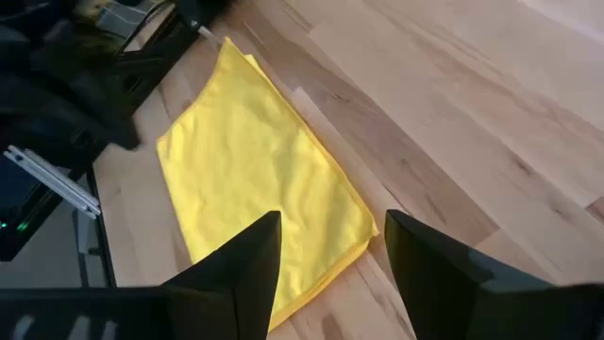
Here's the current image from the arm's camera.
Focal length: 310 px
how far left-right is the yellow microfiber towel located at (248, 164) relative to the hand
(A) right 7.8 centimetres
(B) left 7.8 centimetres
B
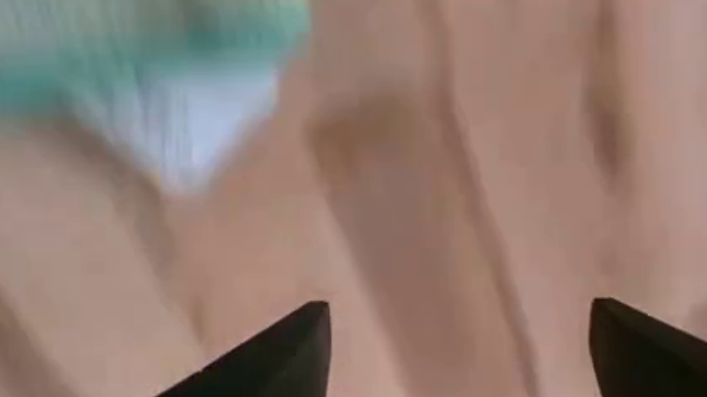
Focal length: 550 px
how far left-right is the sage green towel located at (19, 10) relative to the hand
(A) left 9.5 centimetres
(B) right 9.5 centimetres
A
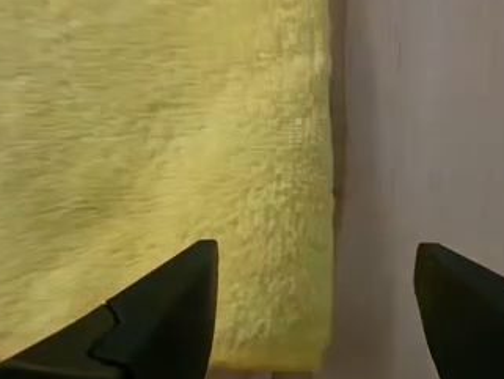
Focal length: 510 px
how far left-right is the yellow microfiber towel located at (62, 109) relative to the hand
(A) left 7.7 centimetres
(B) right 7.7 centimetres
A
